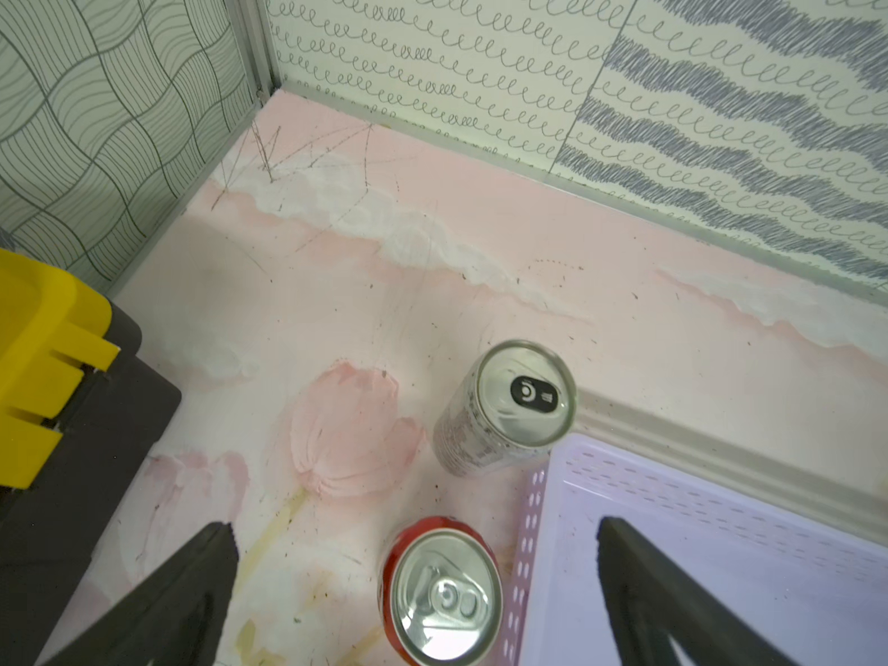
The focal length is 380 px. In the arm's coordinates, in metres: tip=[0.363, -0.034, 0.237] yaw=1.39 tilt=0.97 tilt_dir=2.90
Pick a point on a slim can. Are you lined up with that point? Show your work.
Slim can: pixel (439, 591)
Where the gripper would land if lowered vertically: (394, 544)
Offset right in the picture ≈ 0.022 m
Offset up in the picture ≈ -0.018 m
Picture right, in the arm's axes = (cos(yaw), sin(yaw)) = (cos(1.39), sin(1.39)) = (0.180, 0.984)
Picture up, in the arm's axes = (-sin(yaw), cos(yaw)) = (-0.984, 0.180)
Move = offset right × picture right + offset up × picture up = 0.022 × (0.180, 0.984) + (-0.018) × (-0.984, 0.180) = (0.022, 0.018) m
Target = tip + move = (0.363, -0.034) + (0.022, 0.018) = (0.385, -0.016) m
Distance to move = √(0.022² + 0.018²) = 0.028 m
Lined up (within 0.02 m)? 0.028 ≥ 0.02, so no
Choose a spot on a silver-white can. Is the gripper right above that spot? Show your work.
Silver-white can: pixel (510, 410)
Where the gripper would land if lowered vertically: (394, 544)
Offset right in the picture ≈ 0.054 m
Offset up in the picture ≈ 0.055 m
Picture right, in the arm's axes = (cos(yaw), sin(yaw)) = (cos(1.39), sin(1.39)) = (0.180, 0.984)
Picture up, in the arm's axes = (-sin(yaw), cos(yaw)) = (-0.984, 0.180)
Move = offset right × picture right + offset up × picture up = 0.054 × (0.180, 0.984) + 0.055 × (-0.984, 0.180) = (-0.044, 0.063) m
Target = tip + move = (0.363, -0.034) + (-0.044, 0.063) = (0.319, 0.029) m
Distance to move = √((-0.044)² + 0.063²) = 0.077 m
Lined up (within 0.02 m)? 0.077 ≥ 0.02, so no
